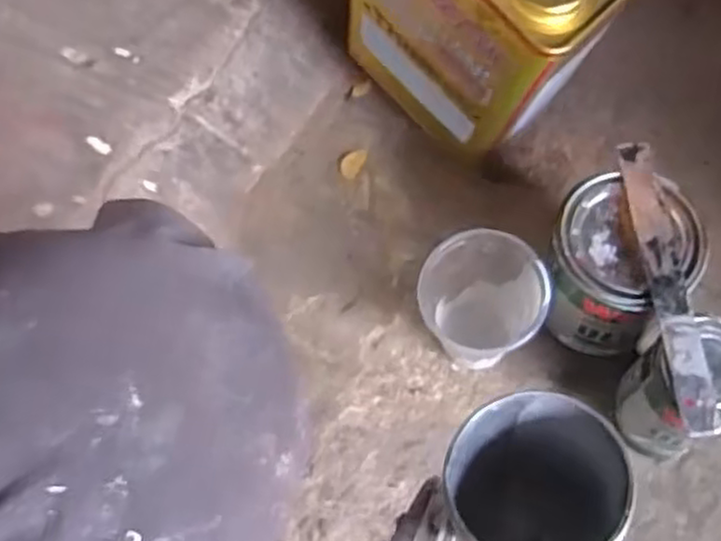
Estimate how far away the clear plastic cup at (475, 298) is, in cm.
56.0
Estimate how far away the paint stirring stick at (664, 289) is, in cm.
49.5
